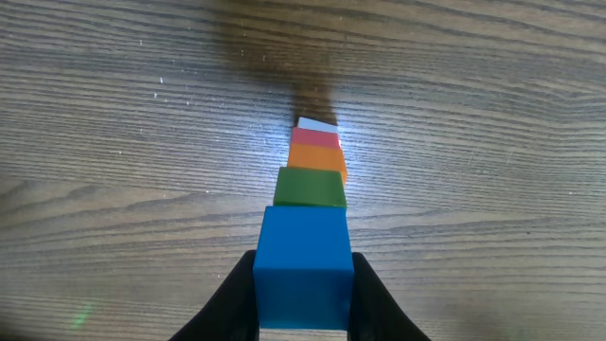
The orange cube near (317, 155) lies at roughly 0.142 m from the camera.
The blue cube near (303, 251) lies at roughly 0.082 m from the camera.
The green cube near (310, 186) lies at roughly 0.112 m from the camera.
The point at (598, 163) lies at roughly 0.211 m from the camera.
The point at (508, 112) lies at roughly 0.196 m from the camera.
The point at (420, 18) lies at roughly 0.173 m from the camera.
